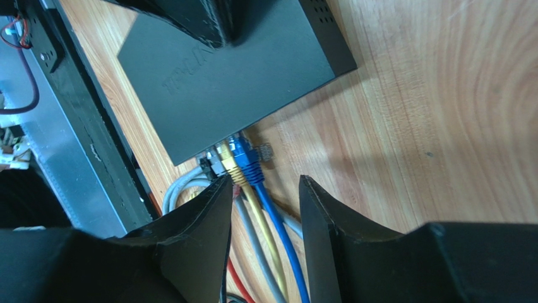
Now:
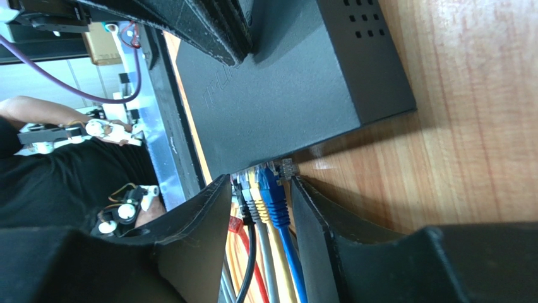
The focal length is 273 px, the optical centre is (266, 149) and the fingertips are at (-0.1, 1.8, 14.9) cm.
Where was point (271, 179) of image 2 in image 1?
[244, 145]
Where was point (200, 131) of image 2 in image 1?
[157, 121]
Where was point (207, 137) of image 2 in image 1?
[167, 124]
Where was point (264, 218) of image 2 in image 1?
[240, 182]
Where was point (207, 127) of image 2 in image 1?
[167, 114]
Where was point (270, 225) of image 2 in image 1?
[246, 185]
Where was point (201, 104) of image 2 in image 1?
[159, 93]
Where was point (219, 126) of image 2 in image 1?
[186, 110]
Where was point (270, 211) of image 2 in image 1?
[247, 172]
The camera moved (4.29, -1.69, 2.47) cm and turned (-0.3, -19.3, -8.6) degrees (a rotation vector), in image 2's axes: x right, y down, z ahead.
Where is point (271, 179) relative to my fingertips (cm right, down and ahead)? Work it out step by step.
Match in image 1: (244, 145)
Lens distortion: small
With the camera's turn undone = (244, 145) rotated by (0.3, 19.3, 8.6) degrees = (338, 147)
Parallax in x = 338 - 271 = 67 px
Pixels from centre = 338 - 266 = 72 px
Depth = (focal length * move right - pixels from centre * move ahead) / parallax = (273 * 4.29 - 72 * 2.47) / 67 = (1171.17 - 177.84) / 67 = 993.33 / 67 = 14.8 cm
Right of the camera = (x - centre x) * depth / focal length = (271 - 266) * 14.8 / 273 = 0.3 cm
Down from the camera = (y - centre y) * depth / focal length = (179 - 149) * 14.8 / 273 = 1.6 cm
Offset = (right, down, depth) - fingertips = (0.3, 1.6, 14.8) - (-0.1, 1.8, 14.9) = (0.4, -0.2, -0.1) cm
Would closing now pinch that exact spot? yes
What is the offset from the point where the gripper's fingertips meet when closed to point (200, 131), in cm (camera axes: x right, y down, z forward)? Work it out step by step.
Match in image 1: (157, 121)
Lens distortion: small
With the camera's turn undone = (157, 121) rotated by (0.3, 19.3, 8.6) degrees = (259, 113)
Parallax in x = 259 - 200 = 59 px
Pixels from centre = 259 - 266 = -7 px
Depth = (focal length * move right - pixels from centre * move ahead) / parallax = (273 * 4.29 - (-7) * 2.47) / 59 = (1171.17 - (-17.29)) / 59 = 1188.46 / 59 = 20.1 cm
Right of the camera = (x - centre x) * depth / focal length = (200 - 266) * 20.1 / 273 = -4.9 cm
Down from the camera = (y - centre y) * depth / focal length = (131 - 149) * 20.1 / 273 = -1.3 cm
Offset = (right, down, depth) - fingertips = (-4.9, -1.3, 20.1) - (-0.1, 1.8, 14.9) = (-4.8, -3.1, 5.2) cm
Would closing now pinch that exact spot? no
